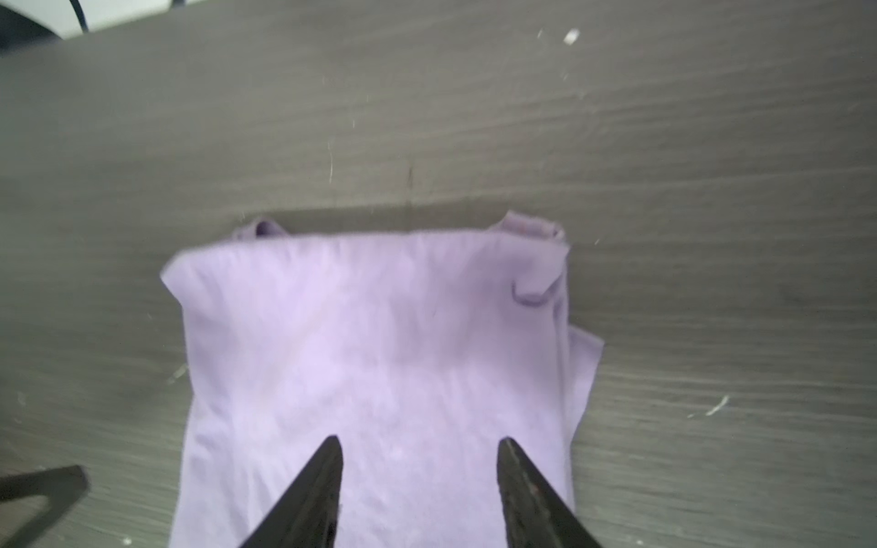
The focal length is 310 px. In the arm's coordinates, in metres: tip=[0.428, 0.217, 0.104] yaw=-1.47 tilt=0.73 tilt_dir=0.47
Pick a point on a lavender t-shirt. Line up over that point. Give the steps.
Lavender t-shirt: pixel (403, 343)
Going straight down, the gripper lands at: (463, 404)
Gap right in the picture ≈ -0.031 m
Gap up in the picture ≈ 0.030 m
Picture right, in the arm's axes = (cos(yaw), sin(yaw)) = (cos(-1.47), sin(-1.47)) = (0.101, -0.995)
Picture up, in the arm's axes = (-sin(yaw), cos(yaw)) = (0.995, 0.101)
Move = gap right * picture right + gap up * picture up = -0.031 * (0.101, -0.995) + 0.030 * (0.995, 0.101) = (0.027, 0.034) m
Goal = tip + move = (0.428, 0.217) + (0.027, 0.034) = (0.455, 0.251) m
Distance to move = sqrt(0.027^2 + 0.034^2) = 0.043 m
Lined up before the move (within 0.02 m)? 0.043 >= 0.02, so no
